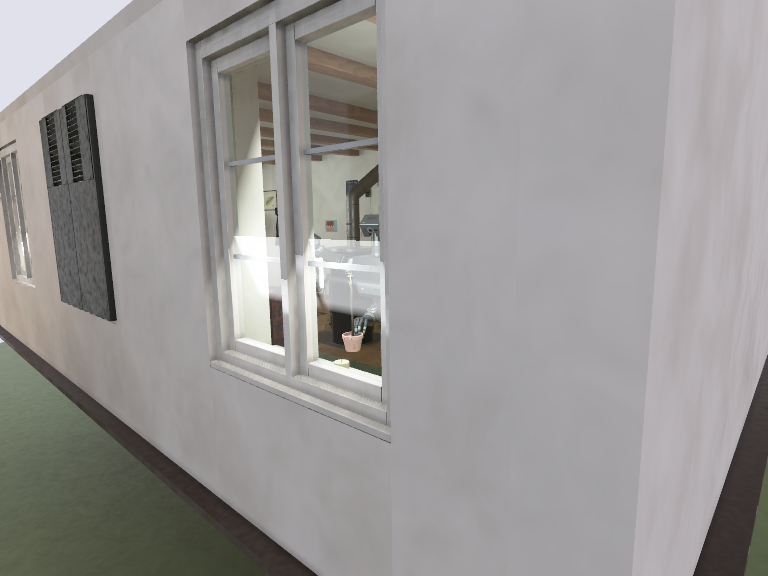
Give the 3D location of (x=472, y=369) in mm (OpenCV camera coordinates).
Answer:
(240, 221, 1263)

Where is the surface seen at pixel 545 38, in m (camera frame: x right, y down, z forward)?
(0.355, -0.548, 1.025)

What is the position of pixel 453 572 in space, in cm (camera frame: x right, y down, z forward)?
(20.9, 85.4, 139.9)

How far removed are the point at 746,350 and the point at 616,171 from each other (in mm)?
2525

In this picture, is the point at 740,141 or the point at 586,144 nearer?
the point at 586,144

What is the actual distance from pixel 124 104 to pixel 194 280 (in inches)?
46.08

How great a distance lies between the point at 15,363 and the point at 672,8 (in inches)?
731.04

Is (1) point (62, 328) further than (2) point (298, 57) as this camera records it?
Yes

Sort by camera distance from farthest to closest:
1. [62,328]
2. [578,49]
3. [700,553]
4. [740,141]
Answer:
[62,328]
[700,553]
[740,141]
[578,49]

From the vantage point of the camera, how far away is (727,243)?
5.567 ft

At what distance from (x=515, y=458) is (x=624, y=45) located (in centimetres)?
97.4

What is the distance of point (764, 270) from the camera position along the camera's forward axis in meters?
3.243

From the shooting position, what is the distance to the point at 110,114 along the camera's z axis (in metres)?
2.790

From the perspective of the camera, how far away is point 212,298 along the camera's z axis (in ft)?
7.513

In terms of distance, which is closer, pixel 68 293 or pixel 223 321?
pixel 223 321

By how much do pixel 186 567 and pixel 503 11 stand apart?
23.212 ft

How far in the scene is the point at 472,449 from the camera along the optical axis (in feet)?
4.250

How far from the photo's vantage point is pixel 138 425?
10.296 ft

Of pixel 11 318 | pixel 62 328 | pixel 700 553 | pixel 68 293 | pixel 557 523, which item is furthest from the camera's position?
pixel 11 318

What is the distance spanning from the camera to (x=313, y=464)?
5.971ft

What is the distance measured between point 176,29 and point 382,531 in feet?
7.487

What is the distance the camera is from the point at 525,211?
43.52 inches

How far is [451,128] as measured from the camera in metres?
1.214
